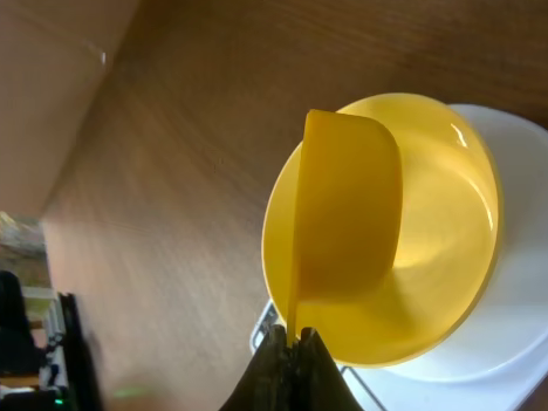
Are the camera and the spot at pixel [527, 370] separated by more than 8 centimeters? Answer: yes
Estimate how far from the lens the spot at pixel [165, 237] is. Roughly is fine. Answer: approx. 46 centimeters
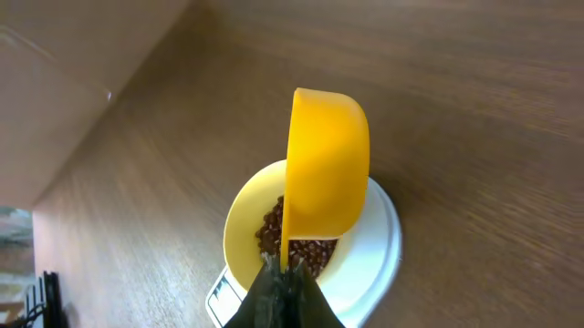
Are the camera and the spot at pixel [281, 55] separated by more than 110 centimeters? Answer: no
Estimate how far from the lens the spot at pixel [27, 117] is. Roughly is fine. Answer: approx. 74 centimeters
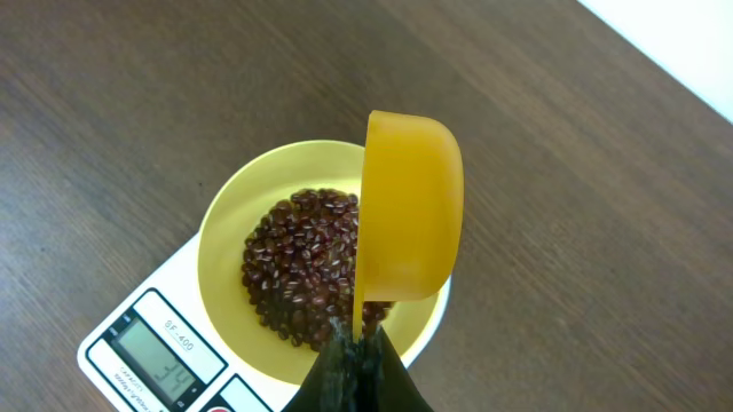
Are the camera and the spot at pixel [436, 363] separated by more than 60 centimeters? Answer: no
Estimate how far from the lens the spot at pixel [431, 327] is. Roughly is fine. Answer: approx. 17 centimeters
